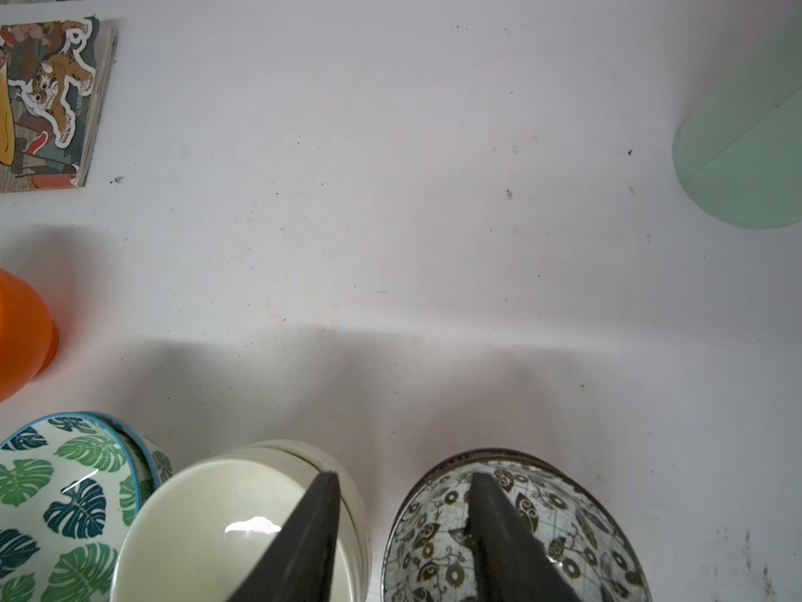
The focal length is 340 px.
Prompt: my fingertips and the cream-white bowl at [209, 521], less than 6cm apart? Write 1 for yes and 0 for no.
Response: 0

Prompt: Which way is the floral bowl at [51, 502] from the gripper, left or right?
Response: left

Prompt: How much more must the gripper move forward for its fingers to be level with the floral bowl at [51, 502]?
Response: 7.9cm

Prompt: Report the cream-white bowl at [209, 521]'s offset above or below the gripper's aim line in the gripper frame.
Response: 8.2cm down

